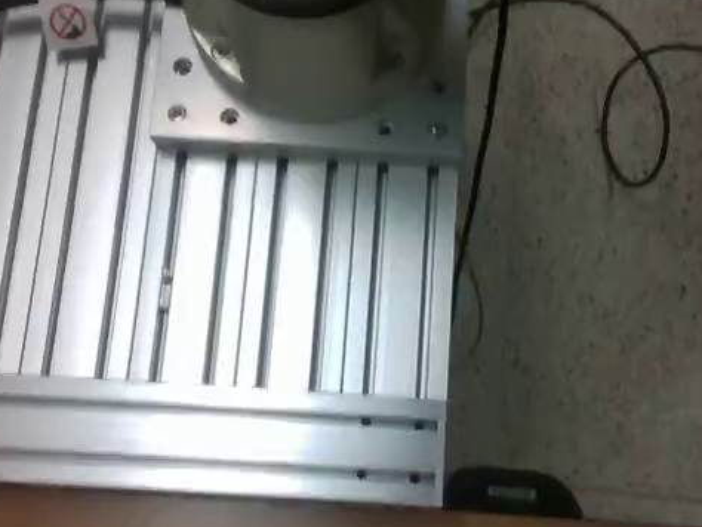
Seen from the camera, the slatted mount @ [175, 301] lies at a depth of 52.6cm.
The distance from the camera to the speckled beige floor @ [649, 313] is 131.8cm.
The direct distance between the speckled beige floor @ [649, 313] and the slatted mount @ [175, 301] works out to 96.0cm.
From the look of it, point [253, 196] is 54.2cm from the camera.
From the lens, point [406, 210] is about 53.7cm away.
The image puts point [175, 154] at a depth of 54.7cm.
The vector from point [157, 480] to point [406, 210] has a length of 21.0cm.
